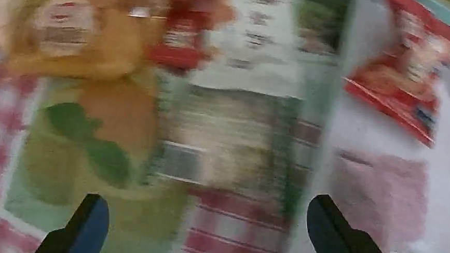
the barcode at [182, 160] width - 19 millimetres
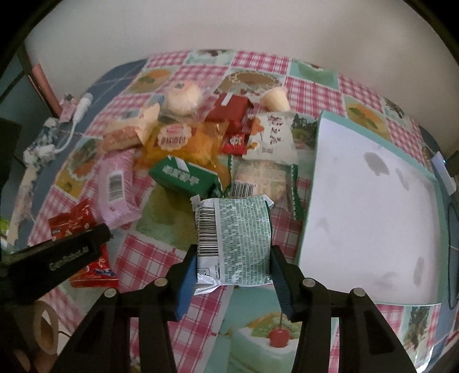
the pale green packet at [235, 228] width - 47 millimetres
